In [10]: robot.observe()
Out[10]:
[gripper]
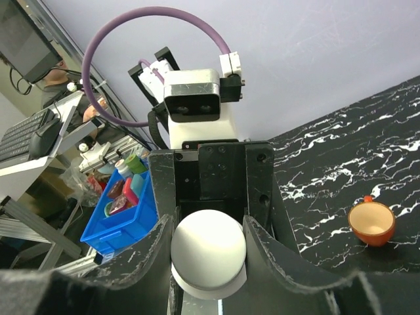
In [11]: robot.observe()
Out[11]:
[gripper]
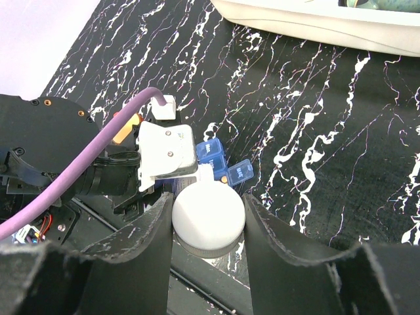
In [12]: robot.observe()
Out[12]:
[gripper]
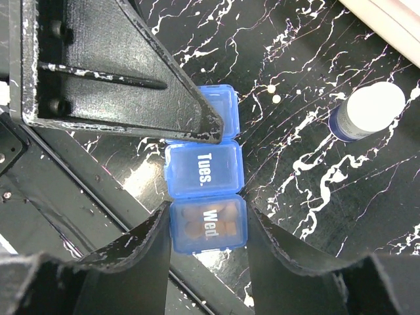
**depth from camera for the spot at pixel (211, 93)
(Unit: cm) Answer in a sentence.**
The distance between the camera and the spot at pixel (211, 93) comes out to 12.6 cm.

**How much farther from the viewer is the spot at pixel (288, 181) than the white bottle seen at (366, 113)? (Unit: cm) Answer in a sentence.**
How much farther the spot at pixel (288, 181) is than the white bottle seen at (366, 113) from the camera: 7.2 cm.

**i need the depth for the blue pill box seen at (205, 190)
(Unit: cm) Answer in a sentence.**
The blue pill box seen at (205, 190) sits 13.1 cm from the camera.

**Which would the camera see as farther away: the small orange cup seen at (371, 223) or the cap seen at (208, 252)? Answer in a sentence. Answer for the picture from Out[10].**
Between the cap seen at (208, 252) and the small orange cup seen at (371, 223), the one that lies farther from the camera is the small orange cup.

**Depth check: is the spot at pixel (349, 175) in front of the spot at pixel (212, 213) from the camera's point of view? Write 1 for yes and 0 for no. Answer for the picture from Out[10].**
0

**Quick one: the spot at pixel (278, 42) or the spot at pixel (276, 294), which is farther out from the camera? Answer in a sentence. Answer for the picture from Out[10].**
Checking the spot at pixel (276, 294) against the spot at pixel (278, 42), the farther from the camera turns out to be the spot at pixel (278, 42).

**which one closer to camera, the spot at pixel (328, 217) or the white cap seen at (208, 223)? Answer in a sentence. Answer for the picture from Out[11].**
Looking at the spot at pixel (328, 217) and the white cap seen at (208, 223), the camera sits closer to the white cap seen at (208, 223).

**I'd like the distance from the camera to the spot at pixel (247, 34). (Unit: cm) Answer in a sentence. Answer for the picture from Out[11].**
The scene depth at the spot at pixel (247, 34) is 47.7 cm.

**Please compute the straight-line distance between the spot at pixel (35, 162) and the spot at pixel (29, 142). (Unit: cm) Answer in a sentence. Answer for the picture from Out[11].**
The distance from the spot at pixel (35, 162) to the spot at pixel (29, 142) is 1.3 cm.

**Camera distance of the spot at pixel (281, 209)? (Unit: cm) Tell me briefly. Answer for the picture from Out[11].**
The depth of the spot at pixel (281, 209) is 35.1 cm.

